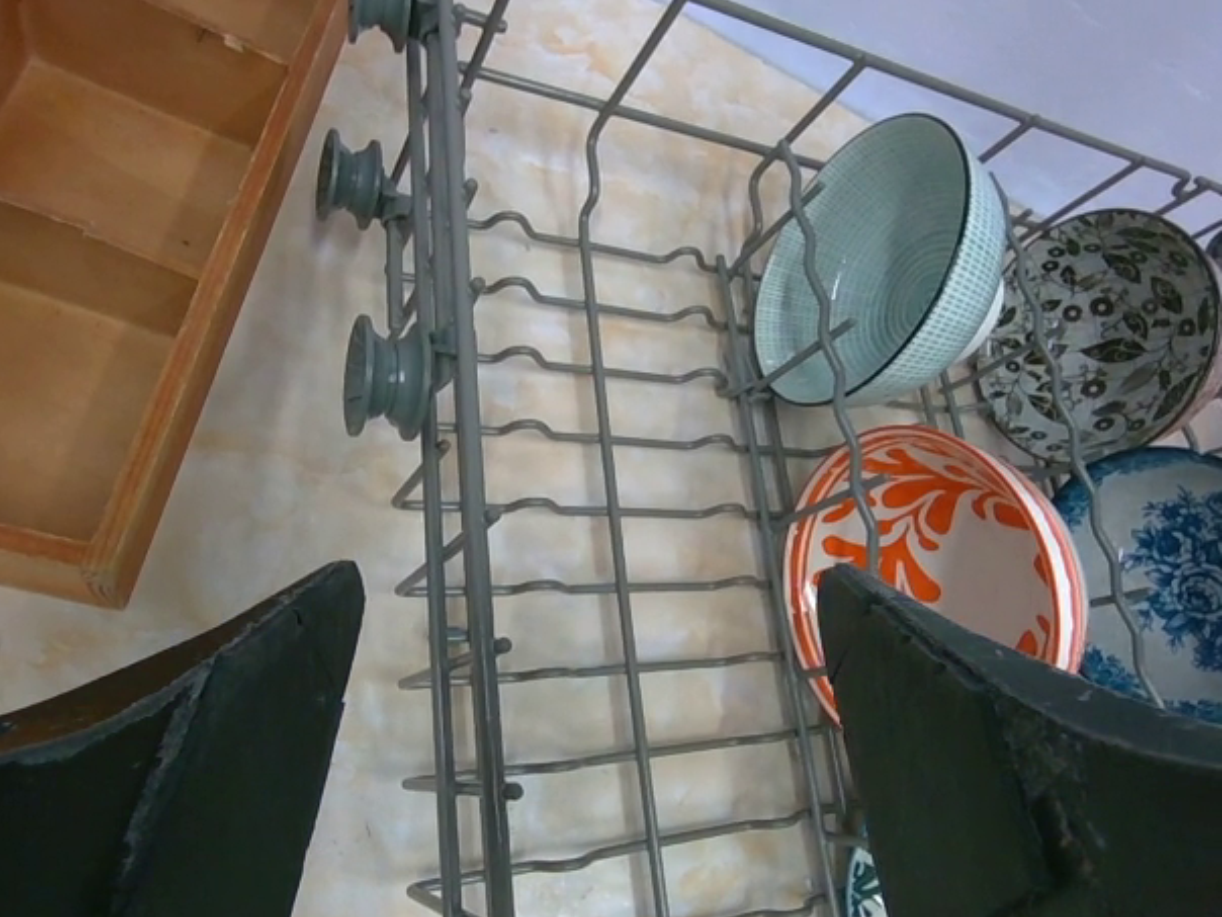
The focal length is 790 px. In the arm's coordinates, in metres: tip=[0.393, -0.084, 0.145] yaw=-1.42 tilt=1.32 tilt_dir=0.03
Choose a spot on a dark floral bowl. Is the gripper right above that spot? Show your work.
Dark floral bowl: at (1125, 288)
Going straight down, the gripper lands at: (432, 686)
Error right in the picture ≈ 0.331 m
Error up in the picture ≈ 0.215 m
Picture right, in the arm's axes = (cos(yaw), sin(yaw)) = (cos(-1.42), sin(-1.42)) = (0.150, -0.989)
Picture up, in the arm's axes = (-sin(yaw), cos(yaw)) = (0.989, 0.150)
Move = error right * picture right + error up * picture up = 0.331 * (0.150, -0.989) + 0.215 * (0.989, 0.150) = (0.262, -0.295) m
Goal = tip + move = (0.393, -0.084) + (0.262, -0.295) = (0.655, -0.379) m
Length of the move = sqrt(0.262^2 + (-0.295)^2) = 0.395 m
Lined up (within 0.02 m)? 0.395 >= 0.02, so no
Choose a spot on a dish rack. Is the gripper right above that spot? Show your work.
Dish rack: at (415, 365)
Going straight down, the gripper lands at: (432, 686)
Error right in the picture ≈ -0.030 m
Error up in the picture ≈ 0.063 m
Picture right, in the arm's axes = (cos(yaw), sin(yaw)) = (cos(-1.42), sin(-1.42)) = (0.150, -0.989)
Picture up, in the arm's axes = (-sin(yaw), cos(yaw)) = (0.989, 0.150)
Move = error right * picture right + error up * picture up = -0.030 * (0.150, -0.989) + 0.063 * (0.989, 0.150) = (0.058, 0.039) m
Goal = tip + move = (0.393, -0.084) + (0.058, 0.039) = (0.451, -0.045) m
Length of the move = sqrt(0.058^2 + 0.039^2) = 0.070 m
Lined up (within 0.02 m)? 0.070 >= 0.02, so no
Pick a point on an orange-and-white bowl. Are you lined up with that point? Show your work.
Orange-and-white bowl: at (976, 543)
Going straight down, the gripper lands at: (432, 686)
Error right in the picture ≈ 0.179 m
Error up in the picture ≈ 0.054 m
Picture right, in the arm's axes = (cos(yaw), sin(yaw)) = (cos(-1.42), sin(-1.42)) = (0.150, -0.989)
Picture up, in the arm's axes = (-sin(yaw), cos(yaw)) = (0.989, 0.150)
Move = error right * picture right + error up * picture up = 0.179 * (0.150, -0.989) + 0.054 * (0.989, 0.150) = (0.080, -0.169) m
Goal = tip + move = (0.393, -0.084) + (0.080, -0.169) = (0.473, -0.253) m
Length of the move = sqrt(0.080^2 + (-0.169)^2) = 0.187 m
Lined up (within 0.02 m)? 0.187 >= 0.02, so no
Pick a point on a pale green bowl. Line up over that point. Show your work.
Pale green bowl: at (905, 213)
Going straight down, the gripper lands at: (432, 686)
Error right in the picture ≈ 0.163 m
Error up in the picture ≈ 0.191 m
Picture right, in the arm's axes = (cos(yaw), sin(yaw)) = (cos(-1.42), sin(-1.42)) = (0.150, -0.989)
Picture up, in the arm's axes = (-sin(yaw), cos(yaw)) = (0.989, 0.150)
Move = error right * picture right + error up * picture up = 0.163 * (0.150, -0.989) + 0.191 * (0.989, 0.150) = (0.213, -0.133) m
Goal = tip + move = (0.393, -0.084) + (0.213, -0.133) = (0.606, -0.217) m
Length of the move = sqrt(0.213^2 + (-0.133)^2) = 0.251 m
Lined up before the move (within 0.02 m)? 0.251 >= 0.02, so no
